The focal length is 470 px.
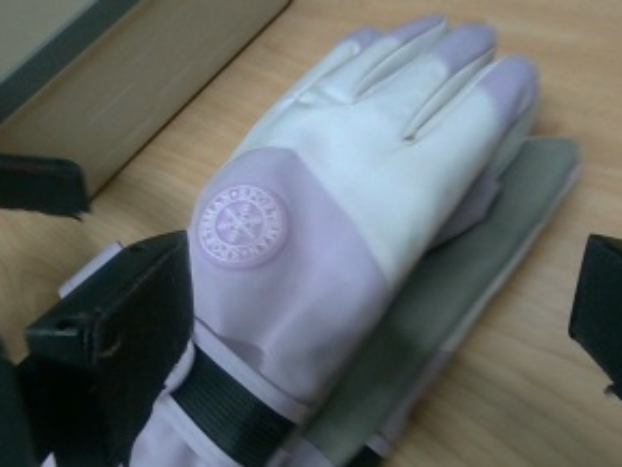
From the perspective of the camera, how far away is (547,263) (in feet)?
0.60

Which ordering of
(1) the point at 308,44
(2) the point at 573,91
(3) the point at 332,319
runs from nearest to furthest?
(3) the point at 332,319 → (2) the point at 573,91 → (1) the point at 308,44

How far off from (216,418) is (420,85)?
0.13 metres

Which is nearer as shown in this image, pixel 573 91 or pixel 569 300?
pixel 569 300

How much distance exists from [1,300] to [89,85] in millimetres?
143

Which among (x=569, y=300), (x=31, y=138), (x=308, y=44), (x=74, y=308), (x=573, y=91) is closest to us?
(x=74, y=308)

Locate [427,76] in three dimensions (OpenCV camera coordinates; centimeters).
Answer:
(4.3, -5.8, 17.0)

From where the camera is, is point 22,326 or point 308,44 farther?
point 308,44

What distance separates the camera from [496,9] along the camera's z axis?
0.896 ft

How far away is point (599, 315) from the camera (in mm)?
82

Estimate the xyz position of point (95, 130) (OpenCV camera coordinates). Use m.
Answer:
(-0.132, -0.063, 0.293)

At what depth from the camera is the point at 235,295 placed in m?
0.15

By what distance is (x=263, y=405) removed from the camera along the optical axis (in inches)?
5.54

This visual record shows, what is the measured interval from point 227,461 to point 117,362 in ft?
0.28

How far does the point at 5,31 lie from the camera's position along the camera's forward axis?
15.38 inches

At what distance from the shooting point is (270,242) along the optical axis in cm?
15.2

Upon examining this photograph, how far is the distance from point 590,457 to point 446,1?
0.871 feet

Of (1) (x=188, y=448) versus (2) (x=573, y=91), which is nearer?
(1) (x=188, y=448)

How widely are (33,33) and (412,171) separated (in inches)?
15.50

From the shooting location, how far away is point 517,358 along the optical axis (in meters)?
0.17

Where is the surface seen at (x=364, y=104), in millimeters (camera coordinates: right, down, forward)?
(20, -48, 173)

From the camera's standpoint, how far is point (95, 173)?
0.31 meters
